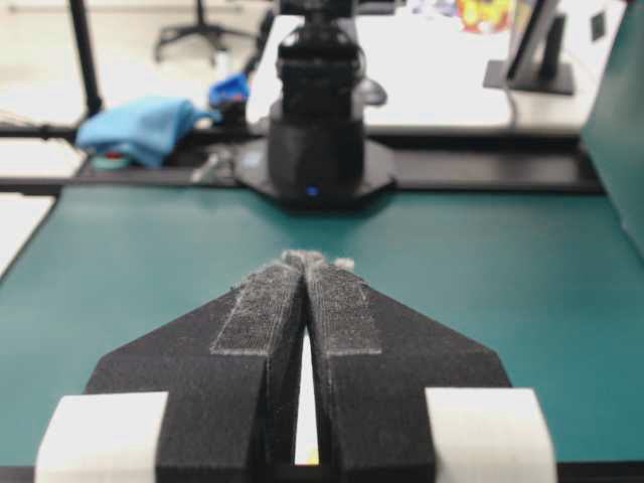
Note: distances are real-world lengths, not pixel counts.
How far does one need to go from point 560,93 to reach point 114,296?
932 mm

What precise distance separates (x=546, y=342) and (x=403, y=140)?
0.439 meters

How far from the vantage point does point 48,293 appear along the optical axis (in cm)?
62.8

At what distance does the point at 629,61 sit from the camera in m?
0.758

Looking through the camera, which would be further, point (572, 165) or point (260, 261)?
point (572, 165)

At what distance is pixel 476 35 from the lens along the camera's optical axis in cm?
157.5

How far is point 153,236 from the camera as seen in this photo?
0.720 metres

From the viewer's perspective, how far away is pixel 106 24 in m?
3.974

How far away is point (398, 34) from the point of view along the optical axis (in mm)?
1565

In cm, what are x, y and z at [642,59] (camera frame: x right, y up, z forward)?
(35.9, 21.2, 72.3)

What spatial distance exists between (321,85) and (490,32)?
3.464 feet

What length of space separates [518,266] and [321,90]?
0.281 meters

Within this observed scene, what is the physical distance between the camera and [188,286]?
64.3 centimetres

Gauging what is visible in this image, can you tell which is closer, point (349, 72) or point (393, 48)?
point (349, 72)

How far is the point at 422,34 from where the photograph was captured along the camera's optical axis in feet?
5.153

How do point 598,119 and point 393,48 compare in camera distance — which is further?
point 393,48

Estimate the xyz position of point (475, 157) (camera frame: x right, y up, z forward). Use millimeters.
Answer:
(220, 131, 913)
